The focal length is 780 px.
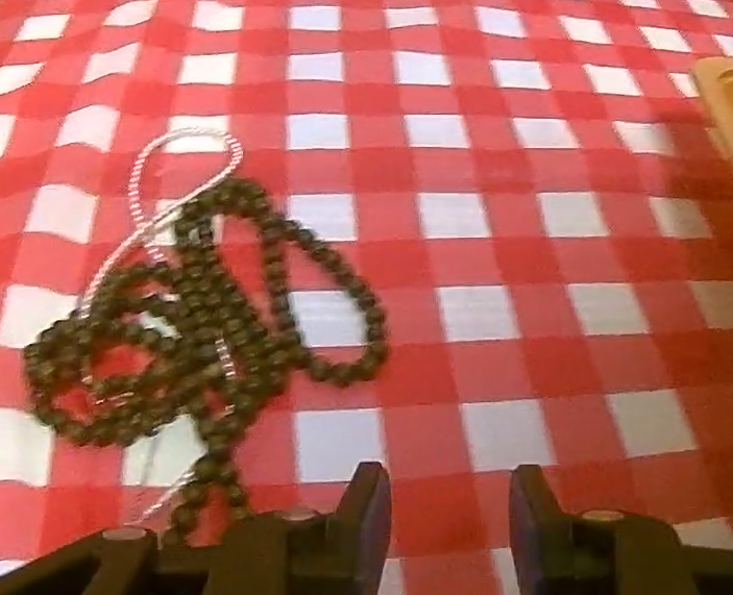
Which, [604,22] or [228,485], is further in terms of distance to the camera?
[604,22]

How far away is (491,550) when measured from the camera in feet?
0.72

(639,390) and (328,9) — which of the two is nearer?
(639,390)

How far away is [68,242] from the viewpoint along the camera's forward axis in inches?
11.58

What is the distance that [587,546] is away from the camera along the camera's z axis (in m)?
0.10

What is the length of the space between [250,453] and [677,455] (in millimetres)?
142

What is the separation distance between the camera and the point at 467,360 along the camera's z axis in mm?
272

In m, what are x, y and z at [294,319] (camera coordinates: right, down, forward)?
(-0.026, 0.008, 0.277)

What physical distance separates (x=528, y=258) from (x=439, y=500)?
11.8 centimetres

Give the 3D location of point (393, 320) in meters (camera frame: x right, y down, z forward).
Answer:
(0.010, 0.008, 0.282)

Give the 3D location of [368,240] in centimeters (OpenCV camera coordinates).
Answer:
(0.1, -2.3, 30.9)

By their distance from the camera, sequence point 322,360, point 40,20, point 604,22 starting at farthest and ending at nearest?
1. point 604,22
2. point 40,20
3. point 322,360

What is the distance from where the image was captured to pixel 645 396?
26.3 cm

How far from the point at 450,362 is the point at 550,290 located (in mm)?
56

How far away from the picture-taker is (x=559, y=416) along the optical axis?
25.7 cm

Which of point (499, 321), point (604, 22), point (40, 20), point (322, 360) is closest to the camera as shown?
point (322, 360)

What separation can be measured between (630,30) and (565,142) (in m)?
0.14

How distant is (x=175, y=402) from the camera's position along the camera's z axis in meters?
0.24

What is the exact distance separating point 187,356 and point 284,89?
6.71 inches

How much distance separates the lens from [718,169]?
0.36 m

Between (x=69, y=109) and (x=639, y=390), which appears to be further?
(x=69, y=109)

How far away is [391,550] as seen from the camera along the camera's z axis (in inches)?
8.64

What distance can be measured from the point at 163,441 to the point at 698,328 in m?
0.20
